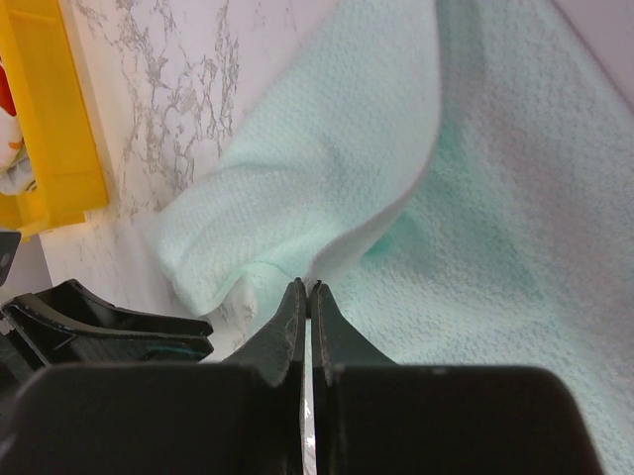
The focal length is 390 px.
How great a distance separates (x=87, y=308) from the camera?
0.304 meters

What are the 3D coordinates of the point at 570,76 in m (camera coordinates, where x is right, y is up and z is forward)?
(0.091, 0.058, 0.137)

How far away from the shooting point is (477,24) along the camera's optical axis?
0.497ft

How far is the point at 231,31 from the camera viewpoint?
9.51 inches

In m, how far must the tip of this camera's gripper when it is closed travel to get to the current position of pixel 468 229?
0.073

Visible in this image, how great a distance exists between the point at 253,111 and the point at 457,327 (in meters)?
0.160

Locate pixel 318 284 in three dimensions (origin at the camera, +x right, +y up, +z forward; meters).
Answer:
(0.001, -0.017, 0.143)

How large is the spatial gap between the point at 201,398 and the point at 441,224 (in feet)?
0.508

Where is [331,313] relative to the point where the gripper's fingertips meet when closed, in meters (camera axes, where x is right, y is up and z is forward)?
(0.007, -0.001, -0.038)

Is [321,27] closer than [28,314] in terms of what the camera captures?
Yes

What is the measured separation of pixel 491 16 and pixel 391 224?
93 millimetres

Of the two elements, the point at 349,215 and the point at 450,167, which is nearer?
the point at 450,167

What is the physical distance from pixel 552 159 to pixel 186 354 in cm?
24.3

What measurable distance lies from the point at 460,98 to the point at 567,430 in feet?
0.493

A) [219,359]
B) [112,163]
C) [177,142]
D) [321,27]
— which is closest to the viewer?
[321,27]

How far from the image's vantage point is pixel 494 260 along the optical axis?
6.29 inches

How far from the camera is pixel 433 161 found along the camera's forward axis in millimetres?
167

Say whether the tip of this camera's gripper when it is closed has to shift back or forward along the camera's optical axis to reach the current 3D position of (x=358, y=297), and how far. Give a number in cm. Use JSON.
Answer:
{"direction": "forward", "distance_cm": 5.6}

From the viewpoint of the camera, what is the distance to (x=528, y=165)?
0.478 feet

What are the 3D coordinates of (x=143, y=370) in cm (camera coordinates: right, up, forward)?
(-1.5, -1.2, 3.4)

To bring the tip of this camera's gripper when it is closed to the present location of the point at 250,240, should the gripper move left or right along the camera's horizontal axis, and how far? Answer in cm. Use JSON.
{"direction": "left", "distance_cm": 3.6}

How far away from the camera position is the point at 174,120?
0.300 metres

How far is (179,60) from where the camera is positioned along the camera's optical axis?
0.922ft

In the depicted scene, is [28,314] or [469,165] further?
[28,314]

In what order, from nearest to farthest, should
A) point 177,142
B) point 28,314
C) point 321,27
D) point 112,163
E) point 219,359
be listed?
point 321,27 < point 28,314 < point 177,142 < point 219,359 < point 112,163

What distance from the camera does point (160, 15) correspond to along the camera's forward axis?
0.933ft
